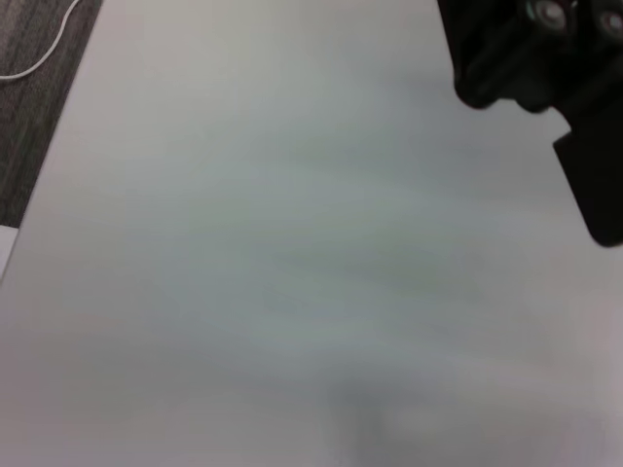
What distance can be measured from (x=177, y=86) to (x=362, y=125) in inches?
2.93

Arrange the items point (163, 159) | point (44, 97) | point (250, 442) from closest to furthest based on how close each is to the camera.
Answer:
1. point (250, 442)
2. point (163, 159)
3. point (44, 97)

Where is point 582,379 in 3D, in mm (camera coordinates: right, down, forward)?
(92, 51, 207)

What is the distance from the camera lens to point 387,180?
22.6 centimetres

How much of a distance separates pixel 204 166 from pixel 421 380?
111 millimetres

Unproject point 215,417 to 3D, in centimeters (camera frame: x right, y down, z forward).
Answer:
(-3.3, 6.0, 19.3)

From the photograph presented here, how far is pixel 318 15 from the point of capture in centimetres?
24.9

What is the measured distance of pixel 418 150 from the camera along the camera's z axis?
0.232 meters

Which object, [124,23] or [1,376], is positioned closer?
[1,376]

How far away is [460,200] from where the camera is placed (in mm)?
226

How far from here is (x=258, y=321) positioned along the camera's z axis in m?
0.205

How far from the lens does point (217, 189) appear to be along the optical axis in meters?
0.220

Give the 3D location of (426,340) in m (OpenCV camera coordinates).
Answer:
(0.038, 0.037, 0.207)

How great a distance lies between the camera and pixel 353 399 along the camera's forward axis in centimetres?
19.8

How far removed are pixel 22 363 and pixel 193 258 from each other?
0.210 feet

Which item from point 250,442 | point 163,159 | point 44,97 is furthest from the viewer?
point 44,97

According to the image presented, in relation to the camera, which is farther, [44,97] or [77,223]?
[44,97]

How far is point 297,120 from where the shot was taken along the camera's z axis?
23.2cm

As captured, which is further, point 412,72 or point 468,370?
point 412,72

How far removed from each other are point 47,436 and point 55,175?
9.1 cm

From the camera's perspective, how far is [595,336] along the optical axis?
0.212m

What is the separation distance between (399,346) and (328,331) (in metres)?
0.025

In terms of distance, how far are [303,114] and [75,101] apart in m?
0.087
